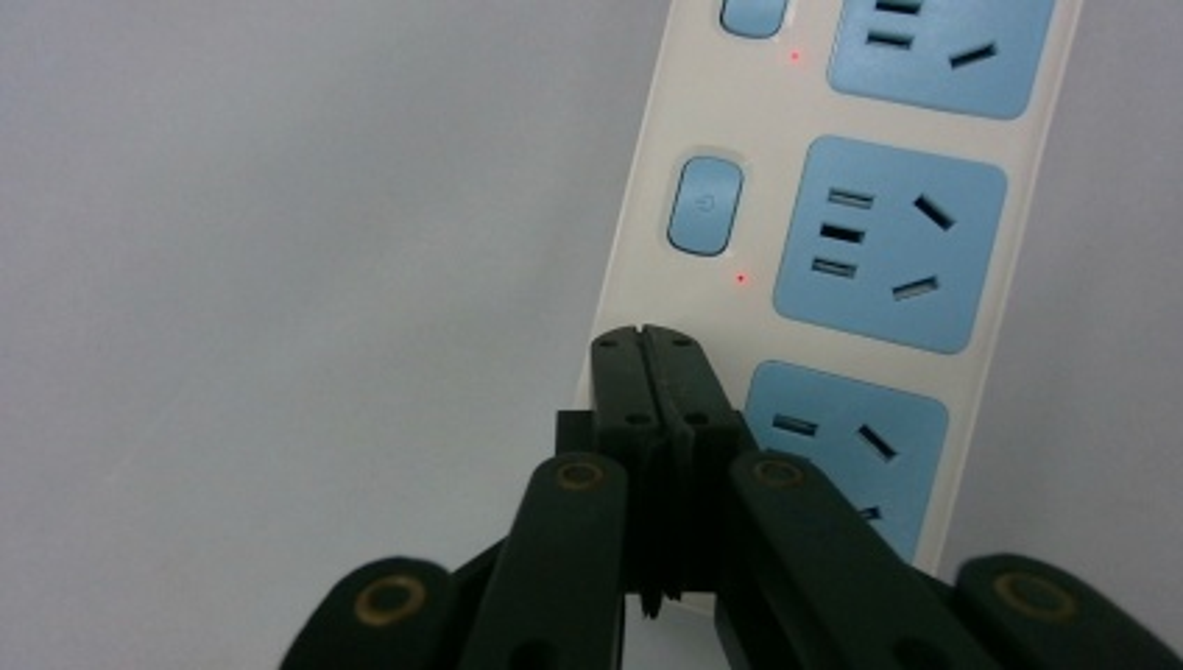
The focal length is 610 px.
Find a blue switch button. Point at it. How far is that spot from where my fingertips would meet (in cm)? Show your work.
Where the fingertips would meet: at (643, 375), depth ≈ 11.4 cm
Blue switch button: at (704, 205), depth ≈ 11.5 cm
Forward = object depth - fingertip depth = 11.5 - 11.4 = 0.1 cm
Right of the fingertips ≈ 1.2 cm
Down from the fingertips ≈ -3.2 cm
Total distance = sqrt(forward^2 + right^2 + down^2) = sqrt(0.1^2 + 1.2^2 + (-3.2)^2) = 3.4 cm
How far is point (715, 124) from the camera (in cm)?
11.5
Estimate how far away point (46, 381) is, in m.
0.173
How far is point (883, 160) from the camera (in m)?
0.109
